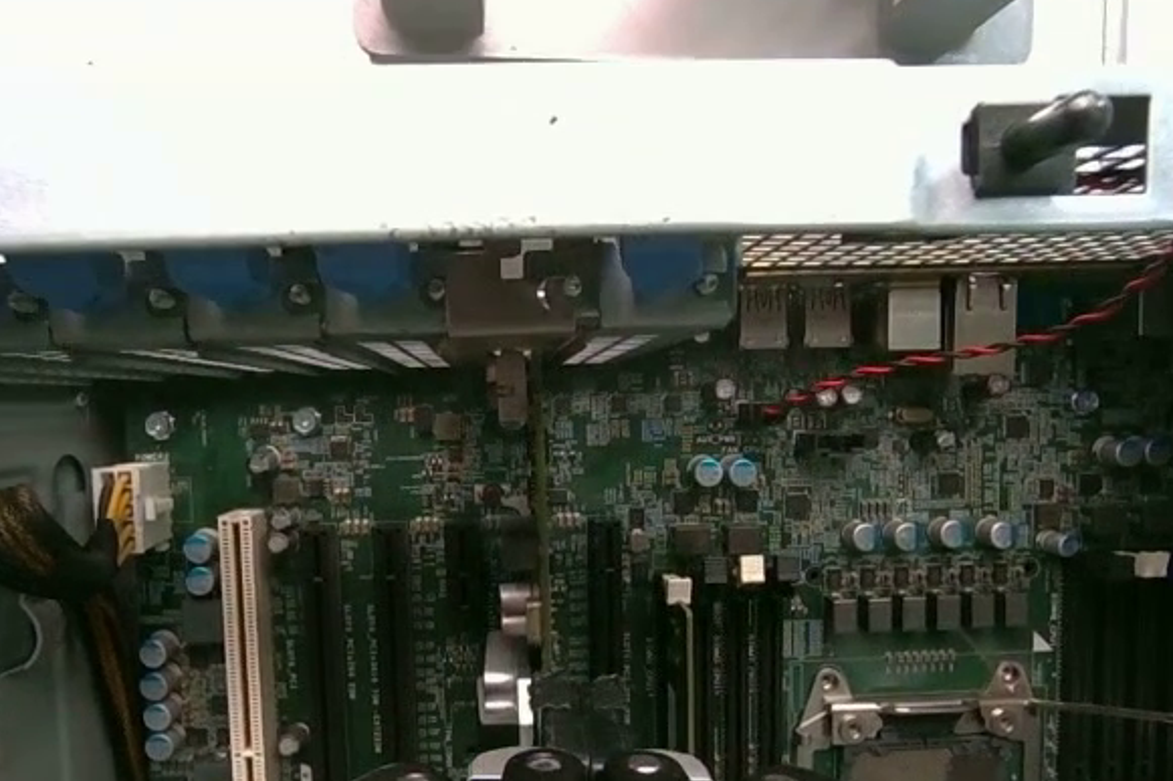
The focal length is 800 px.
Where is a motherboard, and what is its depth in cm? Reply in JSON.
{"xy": [675, 549], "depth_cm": 23.0}
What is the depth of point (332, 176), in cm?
7.7
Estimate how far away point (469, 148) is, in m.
0.078
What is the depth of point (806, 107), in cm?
7.9
